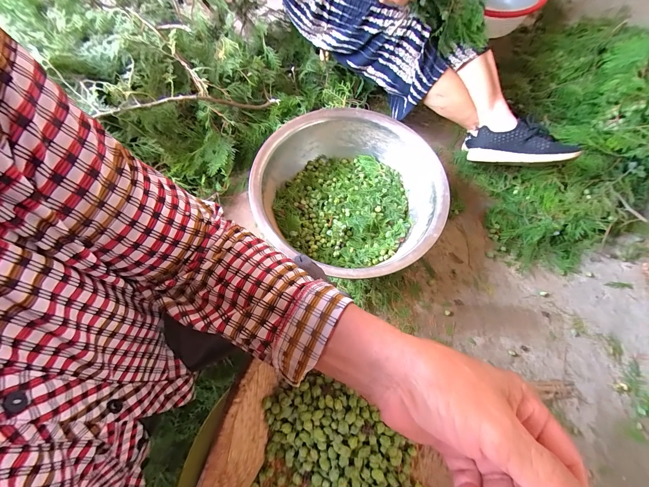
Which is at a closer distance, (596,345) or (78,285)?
(78,285)

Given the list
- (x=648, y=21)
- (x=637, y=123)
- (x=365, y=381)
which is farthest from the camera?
(x=648, y=21)

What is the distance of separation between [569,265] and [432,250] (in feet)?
1.14

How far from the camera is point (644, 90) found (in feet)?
2.14

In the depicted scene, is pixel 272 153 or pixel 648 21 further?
pixel 648 21

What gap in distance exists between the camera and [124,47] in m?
0.60

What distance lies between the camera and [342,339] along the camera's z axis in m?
0.18

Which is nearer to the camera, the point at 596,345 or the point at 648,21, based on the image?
the point at 596,345

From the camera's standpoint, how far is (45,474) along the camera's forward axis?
0.18 m

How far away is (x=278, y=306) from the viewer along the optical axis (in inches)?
8.30

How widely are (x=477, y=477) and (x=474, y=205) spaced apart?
741 mm

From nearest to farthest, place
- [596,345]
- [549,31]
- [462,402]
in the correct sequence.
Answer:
[462,402]
[596,345]
[549,31]

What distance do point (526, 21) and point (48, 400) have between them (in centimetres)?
164.0

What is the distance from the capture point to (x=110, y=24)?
0.66 m

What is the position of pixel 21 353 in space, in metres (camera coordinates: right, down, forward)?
(-0.191, 0.069, 0.173)

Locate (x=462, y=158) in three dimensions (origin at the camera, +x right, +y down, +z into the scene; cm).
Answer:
(41.9, -26.0, 83.1)

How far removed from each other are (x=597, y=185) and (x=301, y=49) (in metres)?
0.94

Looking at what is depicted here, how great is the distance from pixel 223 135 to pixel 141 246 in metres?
0.60

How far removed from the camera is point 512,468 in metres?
0.13

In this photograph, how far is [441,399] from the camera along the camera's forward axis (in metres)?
0.14

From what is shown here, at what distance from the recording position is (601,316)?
66.7 centimetres

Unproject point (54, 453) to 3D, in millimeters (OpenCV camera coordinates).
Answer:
(-191, 148, 193)

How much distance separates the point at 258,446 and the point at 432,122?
98.8 cm
